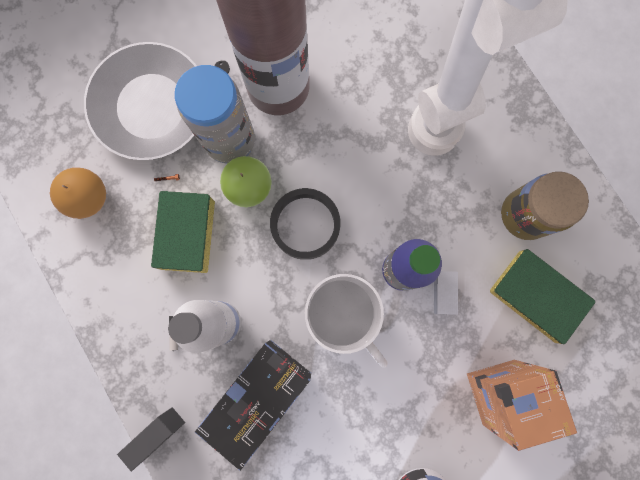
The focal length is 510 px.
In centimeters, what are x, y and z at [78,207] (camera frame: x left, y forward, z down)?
(30.2, 63.9, -4.1)

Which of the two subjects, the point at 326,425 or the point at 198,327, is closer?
the point at 198,327

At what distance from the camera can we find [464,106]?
578 mm

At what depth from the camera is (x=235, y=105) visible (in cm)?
56.3

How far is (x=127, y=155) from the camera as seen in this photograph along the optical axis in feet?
2.22

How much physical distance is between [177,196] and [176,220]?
0.03 metres

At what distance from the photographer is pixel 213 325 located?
531 mm

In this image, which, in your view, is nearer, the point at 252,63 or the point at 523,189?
the point at 252,63

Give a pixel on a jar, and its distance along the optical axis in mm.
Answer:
(545, 206), 587 mm

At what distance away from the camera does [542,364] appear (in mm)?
663

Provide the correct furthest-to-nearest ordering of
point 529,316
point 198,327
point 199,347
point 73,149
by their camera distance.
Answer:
point 73,149 > point 529,316 > point 199,347 > point 198,327

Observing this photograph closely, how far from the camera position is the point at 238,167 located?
637 millimetres

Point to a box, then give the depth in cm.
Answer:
(151, 438), 59.3 cm

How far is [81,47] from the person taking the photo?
28.42 inches

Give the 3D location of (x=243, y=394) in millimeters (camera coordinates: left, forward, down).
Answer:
(88, 588, 178)

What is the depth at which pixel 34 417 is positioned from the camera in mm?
1501

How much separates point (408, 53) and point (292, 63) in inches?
8.66

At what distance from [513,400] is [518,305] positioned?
0.15 m

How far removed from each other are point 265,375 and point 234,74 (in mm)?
412
